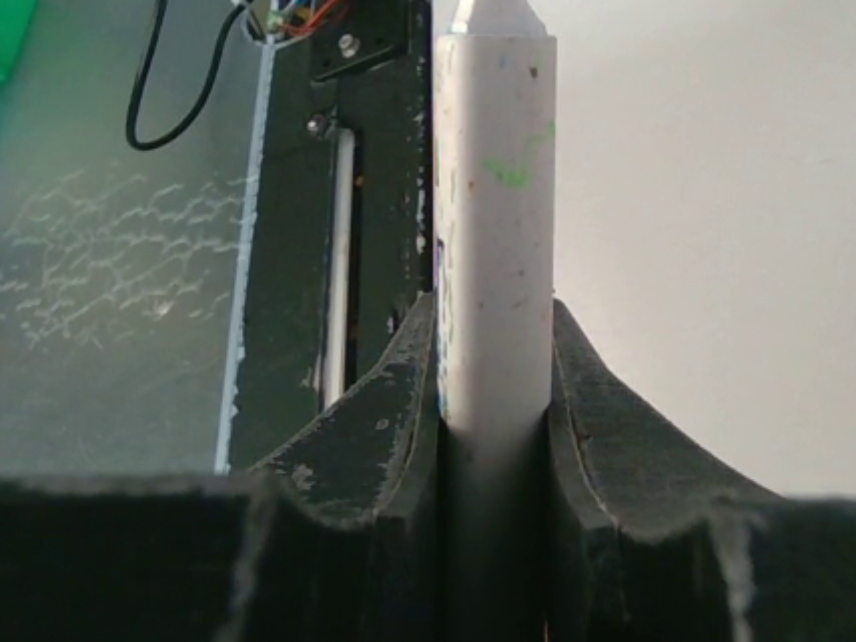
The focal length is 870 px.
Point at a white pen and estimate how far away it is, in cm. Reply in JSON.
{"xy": [494, 55], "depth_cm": 8.3}
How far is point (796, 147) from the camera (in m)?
0.383
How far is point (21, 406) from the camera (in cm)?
55.3
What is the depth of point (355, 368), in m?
0.445
